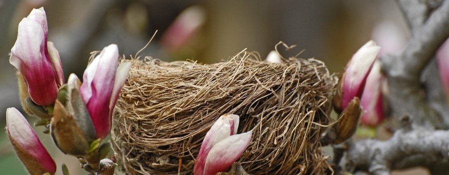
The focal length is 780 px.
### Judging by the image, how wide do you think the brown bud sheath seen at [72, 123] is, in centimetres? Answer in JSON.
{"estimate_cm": 2.1}

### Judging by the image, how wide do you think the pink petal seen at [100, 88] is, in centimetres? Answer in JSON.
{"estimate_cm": 1.6}

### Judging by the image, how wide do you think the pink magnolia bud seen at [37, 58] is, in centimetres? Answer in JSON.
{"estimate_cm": 2.6}

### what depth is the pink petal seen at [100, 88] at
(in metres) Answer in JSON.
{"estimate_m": 0.404}

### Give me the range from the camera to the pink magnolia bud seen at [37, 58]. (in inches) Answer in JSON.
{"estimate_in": 16.4}

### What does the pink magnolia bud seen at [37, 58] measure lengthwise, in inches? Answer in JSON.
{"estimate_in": 2.0}

